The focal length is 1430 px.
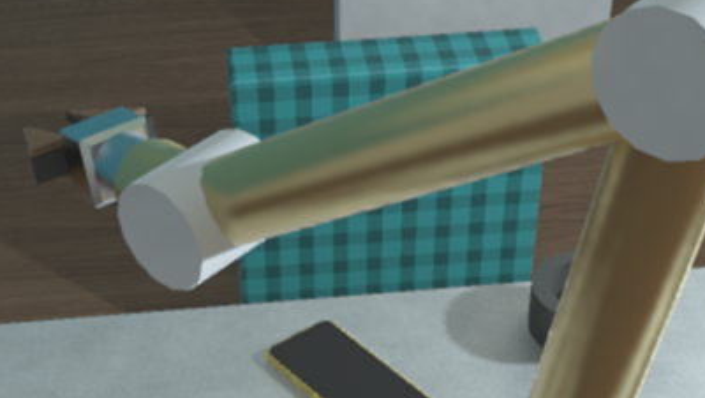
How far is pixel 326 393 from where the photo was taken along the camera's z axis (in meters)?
1.252

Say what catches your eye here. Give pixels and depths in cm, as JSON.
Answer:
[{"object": "phone", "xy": [351, 383], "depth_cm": 126.3}]

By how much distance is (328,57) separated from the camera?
2351 millimetres

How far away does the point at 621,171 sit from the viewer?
71.0 cm

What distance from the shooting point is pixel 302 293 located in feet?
8.357

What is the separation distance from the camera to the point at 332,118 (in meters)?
0.821

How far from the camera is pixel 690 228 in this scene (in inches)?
28.23
